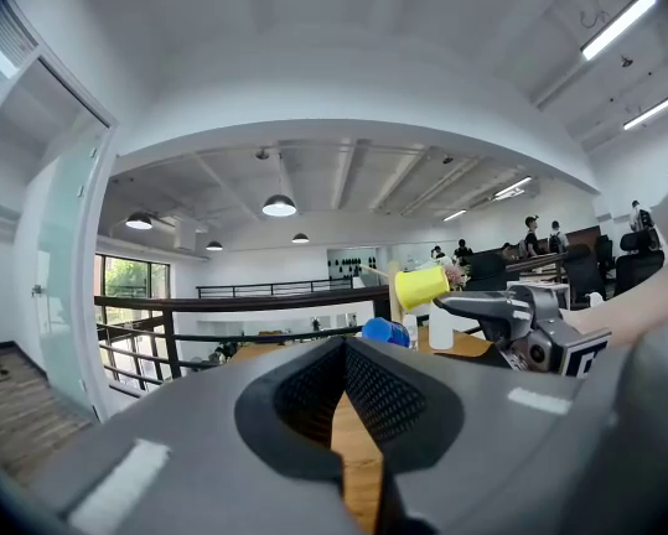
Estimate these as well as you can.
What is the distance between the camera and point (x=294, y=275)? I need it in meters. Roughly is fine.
6.78 meters
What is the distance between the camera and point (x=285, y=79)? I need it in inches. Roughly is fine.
41 inches
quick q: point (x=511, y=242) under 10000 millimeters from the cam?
yes
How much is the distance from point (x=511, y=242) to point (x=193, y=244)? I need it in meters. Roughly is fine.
8.84 meters
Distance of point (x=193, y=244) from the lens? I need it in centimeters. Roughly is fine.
401 centimeters
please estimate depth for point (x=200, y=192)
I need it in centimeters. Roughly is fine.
394 centimeters
